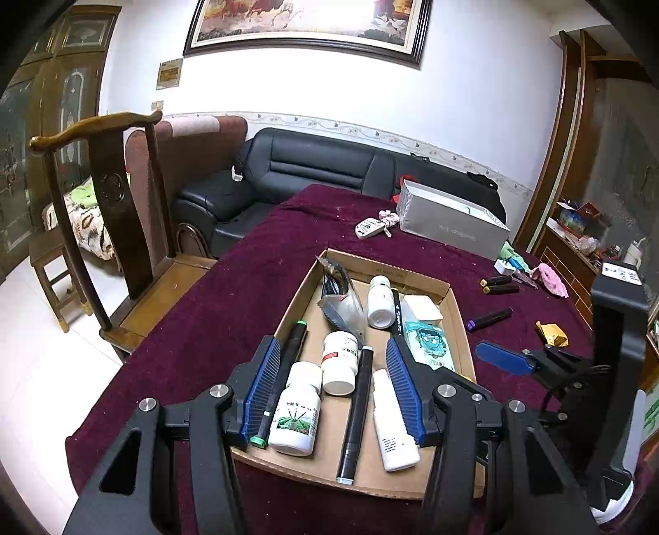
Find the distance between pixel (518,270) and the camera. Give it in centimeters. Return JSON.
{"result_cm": 54.2}
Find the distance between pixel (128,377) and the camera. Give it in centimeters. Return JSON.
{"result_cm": 16.7}
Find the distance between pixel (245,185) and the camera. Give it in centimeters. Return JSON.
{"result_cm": 140.1}
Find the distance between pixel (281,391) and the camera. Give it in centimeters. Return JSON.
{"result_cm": 19.6}
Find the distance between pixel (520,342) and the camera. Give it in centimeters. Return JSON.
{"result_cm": 33.2}
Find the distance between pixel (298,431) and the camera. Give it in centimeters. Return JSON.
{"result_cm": 15.2}
